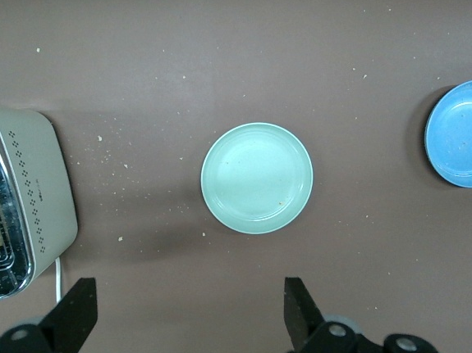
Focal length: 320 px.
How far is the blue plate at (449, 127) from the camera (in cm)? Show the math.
True size ≈ 16.0 cm
Opposite edges: (448, 92), (448, 180)
Size in pixels = 180 − 92 = 88 px
Distance from the camera = focal length × true size ÷ size in pixels = 320 × 16.0 ÷ 88 = 58.2 cm
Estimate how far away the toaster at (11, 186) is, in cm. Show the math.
True size ≈ 24.6 cm
Opposite edges: (11, 109), (11, 295)
Size in pixels = 295 − 109 = 186 px
Distance from the camera = focal length × true size ÷ size in pixels = 320 × 24.6 ÷ 186 = 42.3 cm
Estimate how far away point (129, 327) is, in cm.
60.0
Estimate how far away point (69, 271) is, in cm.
57.8
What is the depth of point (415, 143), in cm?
59.1
